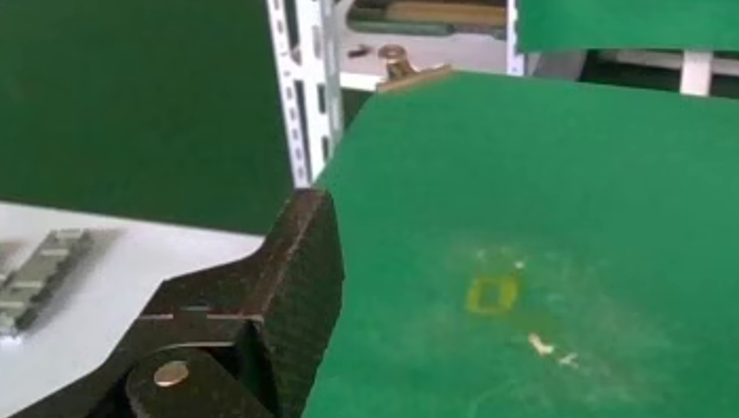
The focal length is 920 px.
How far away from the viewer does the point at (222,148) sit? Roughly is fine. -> 2.1m
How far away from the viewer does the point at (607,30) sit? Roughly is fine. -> 1.3m
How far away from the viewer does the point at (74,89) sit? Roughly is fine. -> 2.3m
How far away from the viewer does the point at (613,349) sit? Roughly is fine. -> 0.5m
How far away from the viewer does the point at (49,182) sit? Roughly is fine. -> 2.1m
